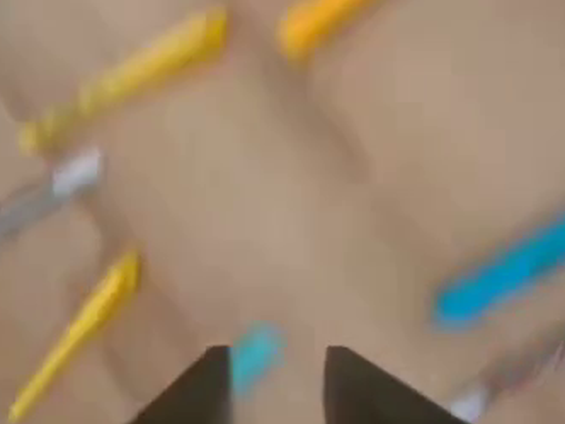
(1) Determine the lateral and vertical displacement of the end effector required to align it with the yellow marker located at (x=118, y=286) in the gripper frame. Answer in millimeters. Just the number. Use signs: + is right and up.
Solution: (-71, -57)
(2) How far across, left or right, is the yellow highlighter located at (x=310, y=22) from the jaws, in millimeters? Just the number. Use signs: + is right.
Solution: +27
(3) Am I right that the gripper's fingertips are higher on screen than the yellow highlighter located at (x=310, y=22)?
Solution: no
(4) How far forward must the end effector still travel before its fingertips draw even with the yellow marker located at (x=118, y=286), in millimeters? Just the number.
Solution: 186
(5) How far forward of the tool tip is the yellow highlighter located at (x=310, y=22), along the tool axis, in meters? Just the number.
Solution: 0.178
